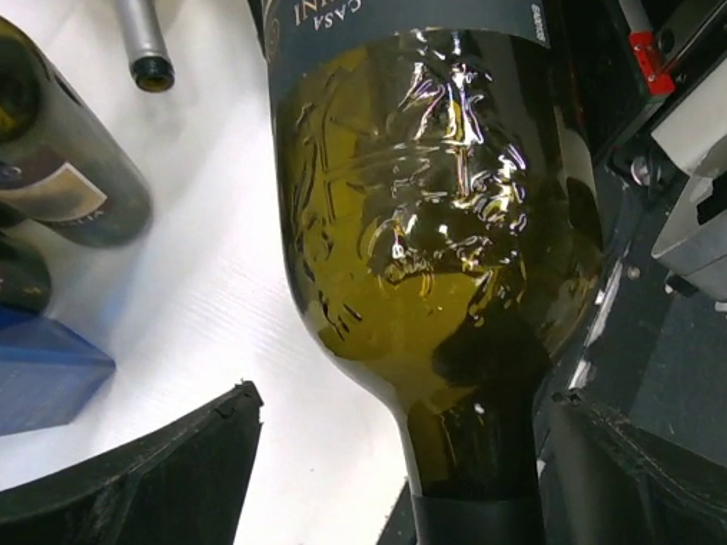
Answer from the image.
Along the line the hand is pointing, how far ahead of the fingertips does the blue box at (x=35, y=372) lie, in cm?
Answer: It's 9.7 centimeters.
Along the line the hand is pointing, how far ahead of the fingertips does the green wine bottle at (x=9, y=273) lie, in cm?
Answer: It's 17.2 centimeters.
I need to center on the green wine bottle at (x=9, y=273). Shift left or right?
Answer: I'm going with left.
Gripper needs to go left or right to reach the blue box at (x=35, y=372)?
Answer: My answer: left.
